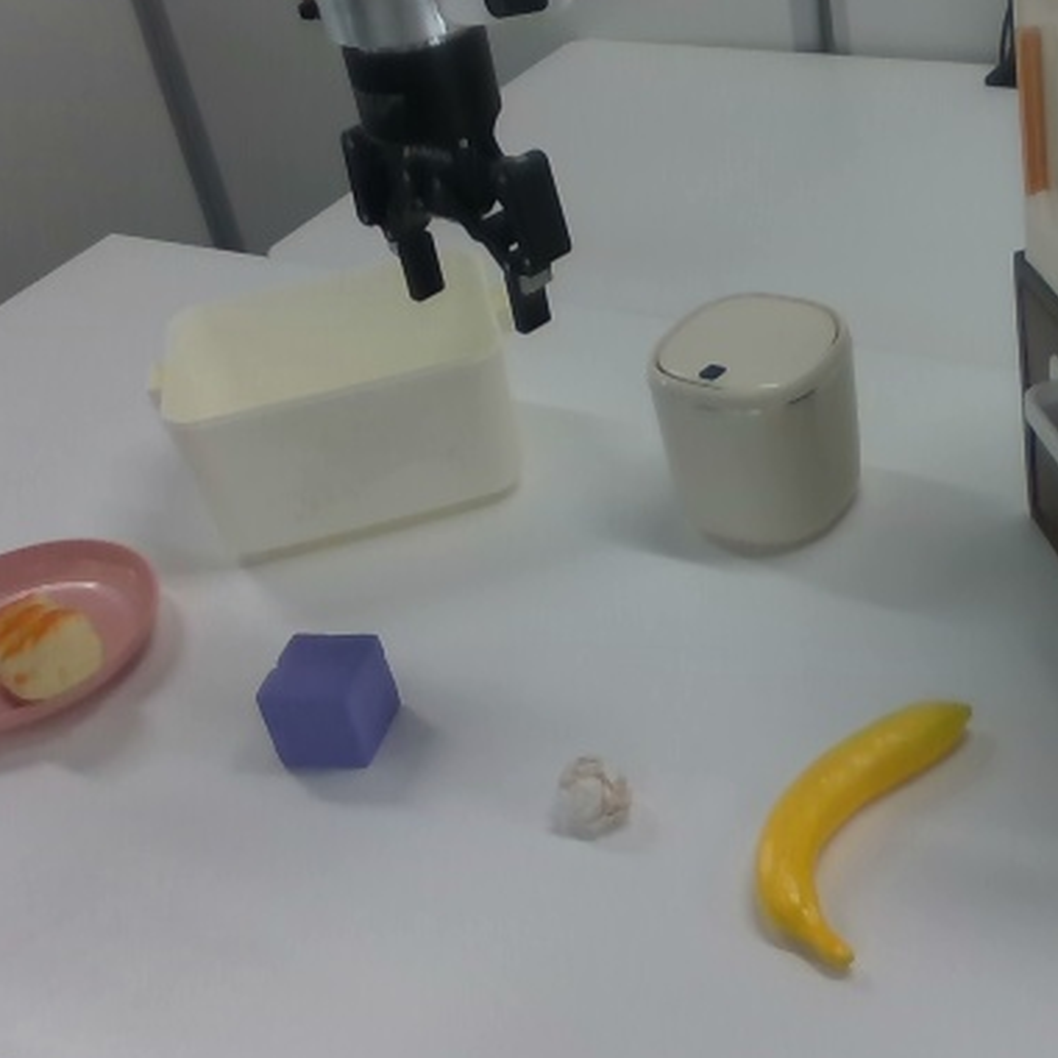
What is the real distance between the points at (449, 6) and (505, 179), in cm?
9.0
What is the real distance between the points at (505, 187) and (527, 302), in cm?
7.2
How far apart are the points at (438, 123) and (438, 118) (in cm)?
0.3
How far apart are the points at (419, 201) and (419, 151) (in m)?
0.033
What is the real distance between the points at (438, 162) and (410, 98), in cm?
4.9
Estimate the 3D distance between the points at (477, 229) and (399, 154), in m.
0.068
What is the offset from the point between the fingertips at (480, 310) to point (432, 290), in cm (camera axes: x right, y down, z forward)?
-3.2, -1.3, 2.5
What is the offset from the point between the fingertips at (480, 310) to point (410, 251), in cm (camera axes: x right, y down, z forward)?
-4.1, -3.4, 0.5
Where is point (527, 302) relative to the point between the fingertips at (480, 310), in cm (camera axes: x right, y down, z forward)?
3.4, -0.2, -4.5
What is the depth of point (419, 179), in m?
0.921
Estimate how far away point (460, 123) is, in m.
0.878
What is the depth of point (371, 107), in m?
0.874
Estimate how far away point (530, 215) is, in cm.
88.4
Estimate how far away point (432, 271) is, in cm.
98.9
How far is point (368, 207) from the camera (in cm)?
96.6
